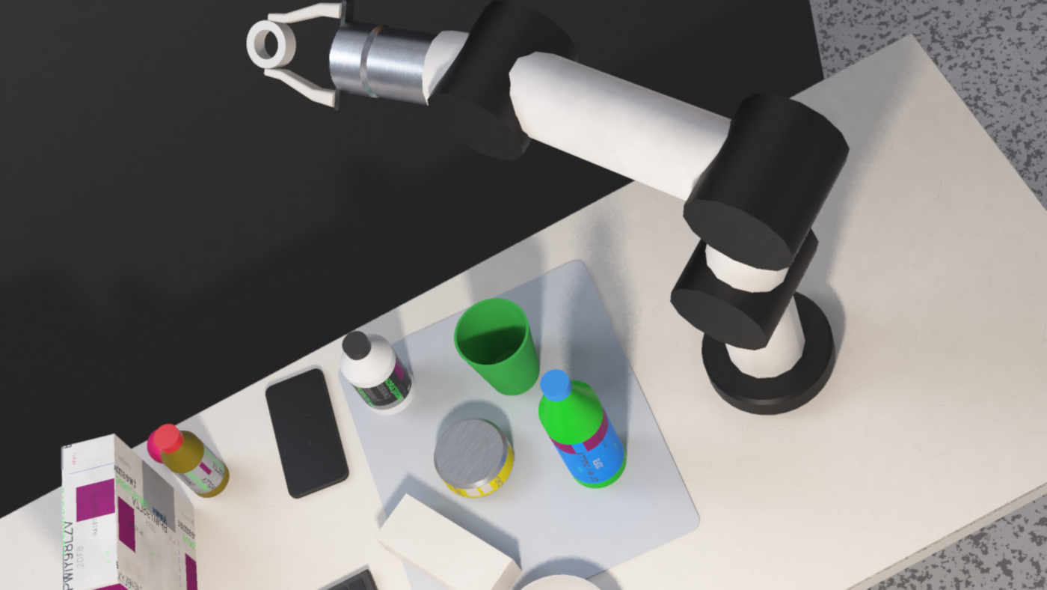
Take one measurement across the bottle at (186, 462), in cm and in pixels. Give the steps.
True size ~ 4.6 cm
Edge pixels: (175, 474), (205, 444)
Size in the image = sqrt((205 - 175)**2 + (474 - 444)**2) = 42 px
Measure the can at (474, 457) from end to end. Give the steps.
True size ~ 8.4 cm
Edge pixels: (441, 479), (506, 437)
Size in the image = sqrt((506 - 441)**2 + (479 - 437)**2) = 77 px
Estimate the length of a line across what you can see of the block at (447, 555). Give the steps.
True size ~ 6.4 cm
Edge pixels: (432, 580), (463, 529)
Size in the image = sqrt((463 - 432)**2 + (580 - 529)**2) = 60 px
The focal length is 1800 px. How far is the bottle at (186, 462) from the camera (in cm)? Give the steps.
Distance = focal length * true size / size in the image = 1800 * 4.6 / 42 = 197.1 cm
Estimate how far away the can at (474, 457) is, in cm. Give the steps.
Distance = focal length * true size / size in the image = 1800 * 8.4 / 77 = 196.4 cm
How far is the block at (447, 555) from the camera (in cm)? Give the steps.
Distance = focal length * true size / size in the image = 1800 * 6.4 / 60 = 192.0 cm
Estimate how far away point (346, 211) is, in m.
2.55
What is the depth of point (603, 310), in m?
2.07
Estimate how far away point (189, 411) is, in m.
2.77
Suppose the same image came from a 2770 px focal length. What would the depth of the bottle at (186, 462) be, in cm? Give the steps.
Distance = focal length * true size / size in the image = 2770 * 4.6 / 42 = 303.4 cm
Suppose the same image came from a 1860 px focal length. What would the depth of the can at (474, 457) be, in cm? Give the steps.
Distance = focal length * true size / size in the image = 1860 * 8.4 / 77 = 202.9 cm
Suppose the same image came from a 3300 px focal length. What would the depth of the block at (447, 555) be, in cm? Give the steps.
Distance = focal length * true size / size in the image = 3300 * 6.4 / 60 = 352.0 cm
